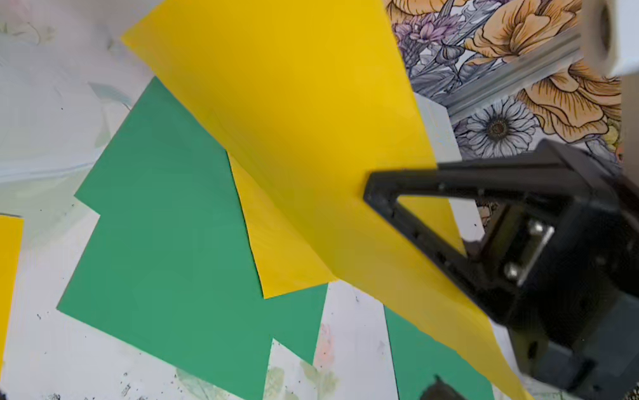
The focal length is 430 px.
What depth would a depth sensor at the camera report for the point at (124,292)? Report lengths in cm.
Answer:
34.6
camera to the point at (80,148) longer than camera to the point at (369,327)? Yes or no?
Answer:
no
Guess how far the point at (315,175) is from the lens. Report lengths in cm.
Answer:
24.5
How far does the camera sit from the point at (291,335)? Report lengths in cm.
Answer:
46.6
